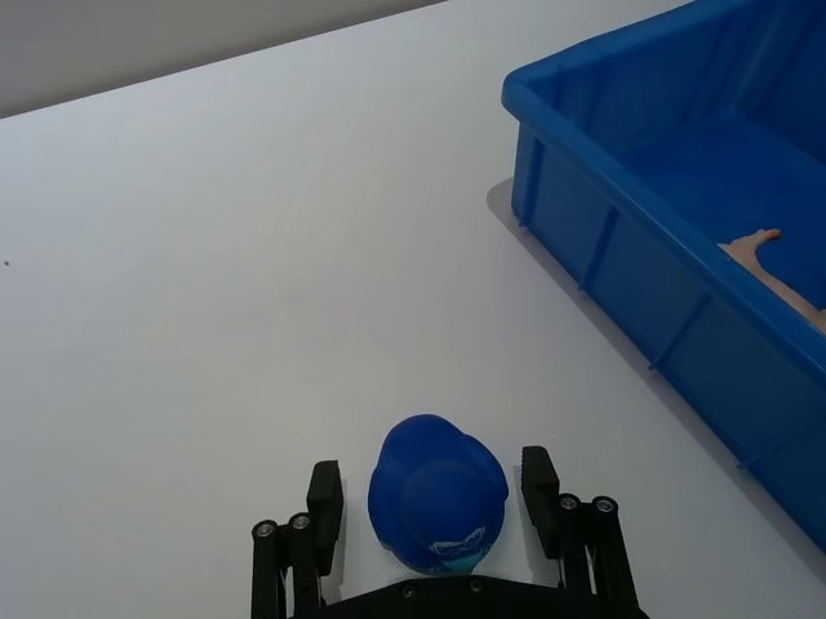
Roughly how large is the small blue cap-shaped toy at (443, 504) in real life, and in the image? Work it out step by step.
True span: about 4.6 cm
Edges: (377, 461), (496, 538)
Span in pixels = sqrt((496 - 377)^2 + (538 - 461)^2) = 142 px
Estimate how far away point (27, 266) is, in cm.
25.3
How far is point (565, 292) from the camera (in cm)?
23.7
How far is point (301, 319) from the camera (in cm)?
23.2
